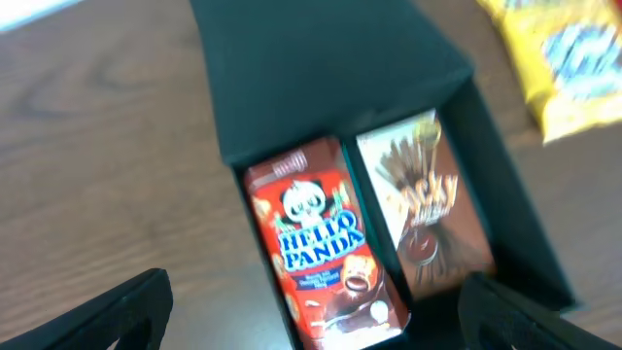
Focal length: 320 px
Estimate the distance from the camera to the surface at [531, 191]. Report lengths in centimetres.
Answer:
Around 29.7 cm
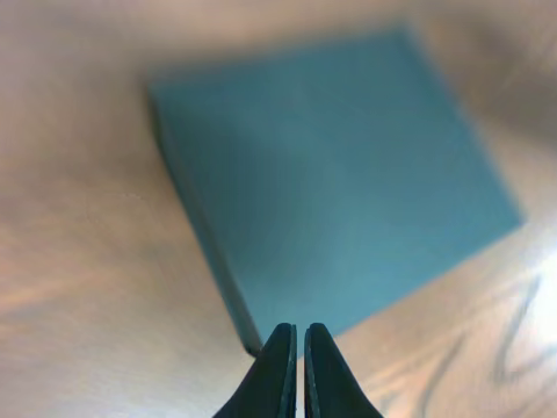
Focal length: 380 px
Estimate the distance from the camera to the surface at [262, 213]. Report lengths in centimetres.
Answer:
Around 21.9 cm
